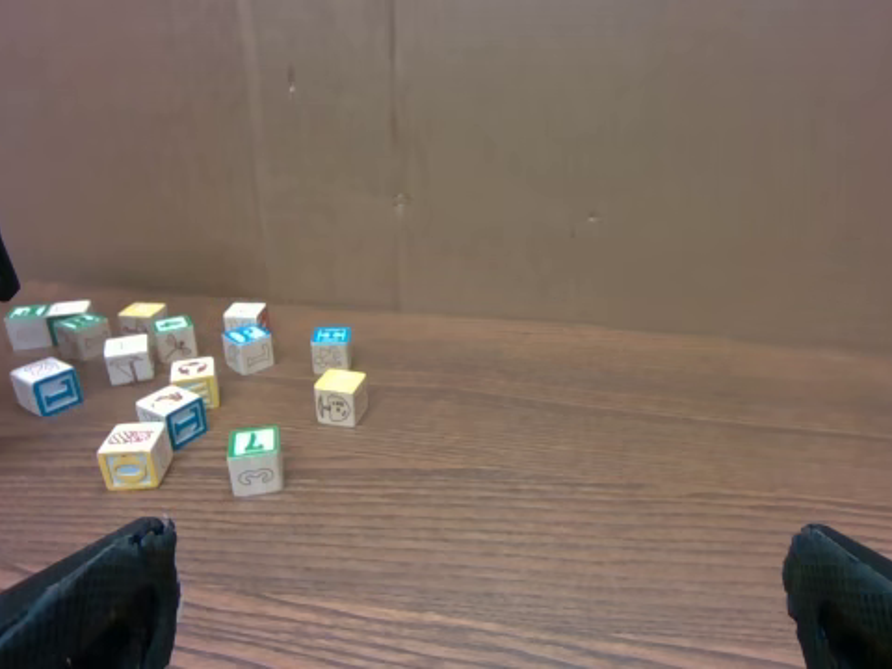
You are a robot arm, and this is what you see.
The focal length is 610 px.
Wiping the photo from its left edge toward its right edge, which gets reached sooner, the green block located at (253, 439) or the blue-lettered block located at (47, 389)?
the blue-lettered block
Suppose the picture is spun 180°: on which side of the green block located at (253, 439) does the blue-lettered block located at (47, 389) land, left or right?
right
